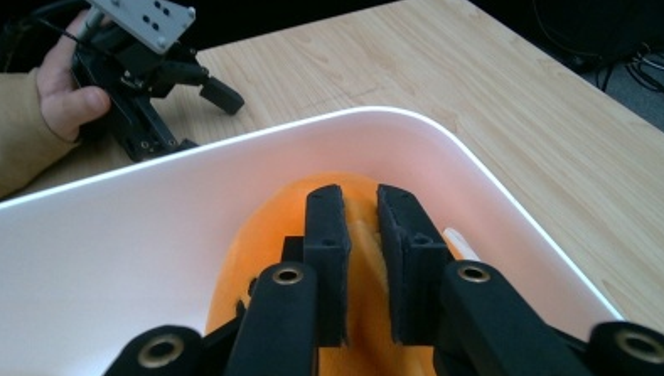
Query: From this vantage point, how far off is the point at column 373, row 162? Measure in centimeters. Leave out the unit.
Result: 18
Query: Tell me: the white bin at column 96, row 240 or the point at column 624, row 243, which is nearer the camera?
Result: white bin at column 96, row 240
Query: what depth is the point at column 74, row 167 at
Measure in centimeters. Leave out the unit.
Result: 33
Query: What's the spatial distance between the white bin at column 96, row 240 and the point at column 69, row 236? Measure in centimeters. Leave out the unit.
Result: 1
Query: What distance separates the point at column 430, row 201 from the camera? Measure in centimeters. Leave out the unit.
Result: 17
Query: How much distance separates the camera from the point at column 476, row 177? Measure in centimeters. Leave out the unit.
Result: 14
